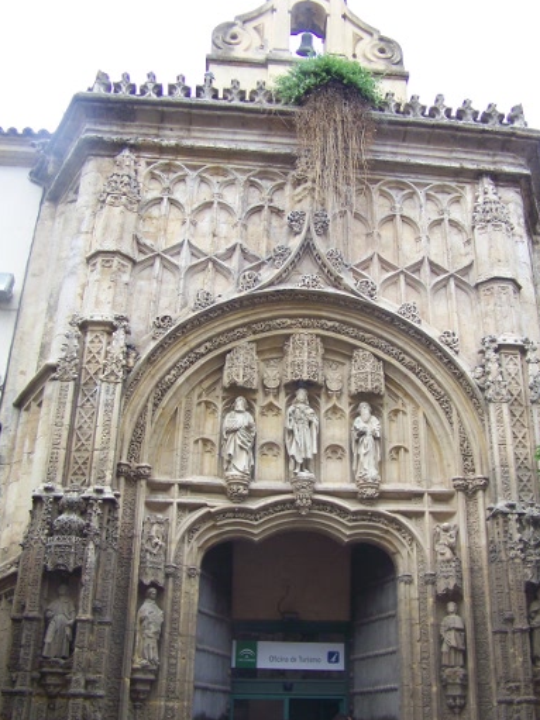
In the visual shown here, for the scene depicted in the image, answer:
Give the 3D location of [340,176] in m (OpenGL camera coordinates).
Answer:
(1.23, 3.19, -15.02)

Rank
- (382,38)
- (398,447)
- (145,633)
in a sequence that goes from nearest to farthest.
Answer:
(145,633) < (398,447) < (382,38)

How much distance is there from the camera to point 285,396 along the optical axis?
13.9 meters

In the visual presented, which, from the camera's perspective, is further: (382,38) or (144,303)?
(382,38)

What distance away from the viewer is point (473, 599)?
12.1 meters

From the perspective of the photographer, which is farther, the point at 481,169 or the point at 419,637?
the point at 481,169

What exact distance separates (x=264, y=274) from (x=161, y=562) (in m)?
5.09

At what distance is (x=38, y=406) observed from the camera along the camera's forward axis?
44.9 ft

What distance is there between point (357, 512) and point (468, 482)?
1760 millimetres

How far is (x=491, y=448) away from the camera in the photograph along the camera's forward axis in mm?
12764

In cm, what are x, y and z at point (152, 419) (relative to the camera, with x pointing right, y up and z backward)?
(-179, -91, -1311)

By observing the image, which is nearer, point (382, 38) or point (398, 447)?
point (398, 447)

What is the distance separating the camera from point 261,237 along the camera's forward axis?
14.9 m

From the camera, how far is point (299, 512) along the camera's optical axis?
42.3 ft

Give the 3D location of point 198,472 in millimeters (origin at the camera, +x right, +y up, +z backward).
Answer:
(-1110, -1743, -13153)

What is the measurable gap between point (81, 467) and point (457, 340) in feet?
20.6

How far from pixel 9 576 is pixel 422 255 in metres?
8.46

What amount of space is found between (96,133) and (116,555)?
753cm

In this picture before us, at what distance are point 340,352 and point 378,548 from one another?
10.9 feet

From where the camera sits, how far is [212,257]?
47.4ft

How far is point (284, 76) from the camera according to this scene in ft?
51.9

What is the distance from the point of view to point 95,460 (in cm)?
1211

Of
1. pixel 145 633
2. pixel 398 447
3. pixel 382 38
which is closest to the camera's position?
pixel 145 633
